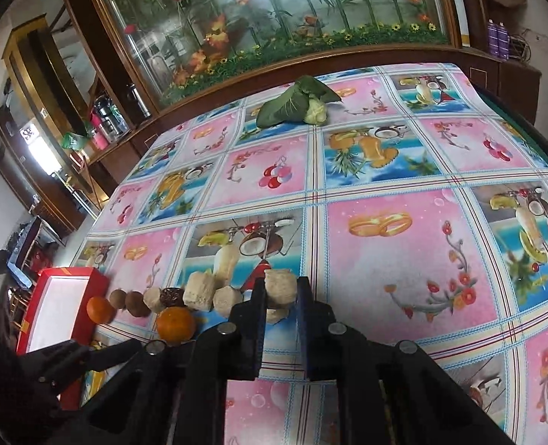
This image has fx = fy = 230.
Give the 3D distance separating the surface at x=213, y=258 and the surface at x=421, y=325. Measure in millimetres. Going straight from the surface at x=213, y=258 to the surface at x=421, y=325 covers 180 millimetres.
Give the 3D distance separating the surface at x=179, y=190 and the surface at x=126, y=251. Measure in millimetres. Going straight from the surface at x=179, y=190 to the surface at x=126, y=251 covers 121 millimetres.
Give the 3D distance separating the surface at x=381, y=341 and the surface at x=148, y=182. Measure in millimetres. Going straight from the surface at x=381, y=341 to the surface at x=148, y=182 covers 452 millimetres.
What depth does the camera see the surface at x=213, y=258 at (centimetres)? The range from the camera to the surface at x=213, y=258 is 21.1 centimetres.
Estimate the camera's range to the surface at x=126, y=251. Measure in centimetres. In camera coordinates, the surface at x=126, y=251 has a depth of 27.7 centimetres.
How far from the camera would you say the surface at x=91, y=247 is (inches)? From the viewpoint of this photo, the surface at x=91, y=247 is 12.7 inches away.
